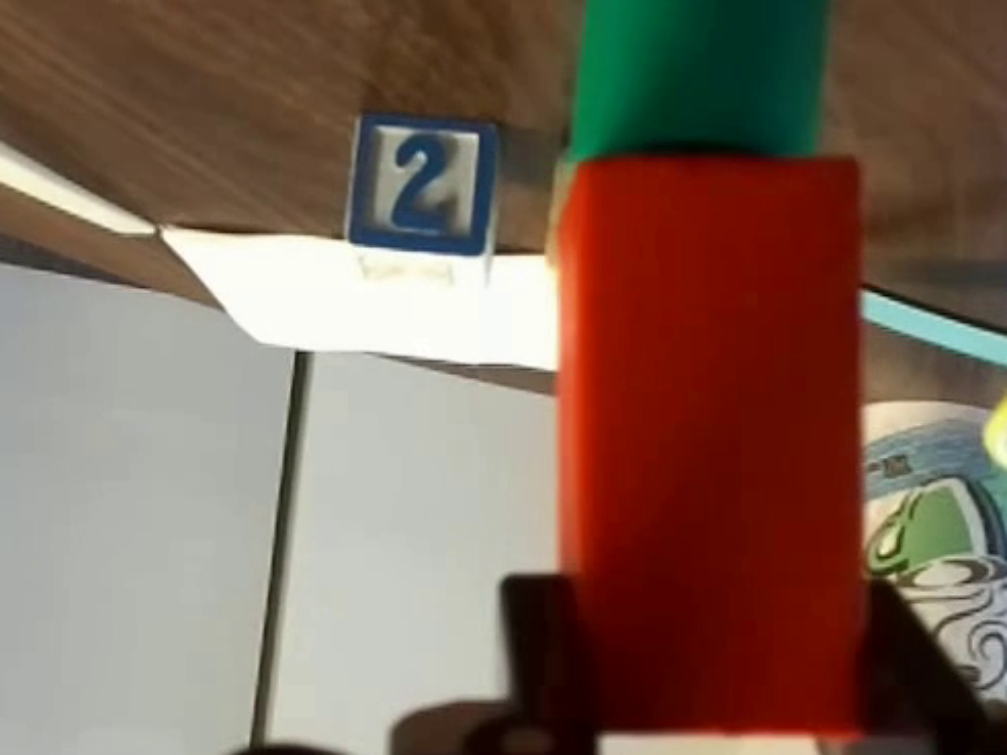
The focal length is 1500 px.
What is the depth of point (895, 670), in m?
0.144
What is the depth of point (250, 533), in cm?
171.3
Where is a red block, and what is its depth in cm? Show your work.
Position in the image: (709, 242)
Edges: (706, 155), (712, 730)
Size in the image = √((712 − 706)² + (730 − 155)²) = 575 px
Real size ≈ 6.0 cm
Depth = focal length × real size ÷ size in the image = 1500 × 6.0 ÷ 575 = 15.7 cm
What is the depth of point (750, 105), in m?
0.160
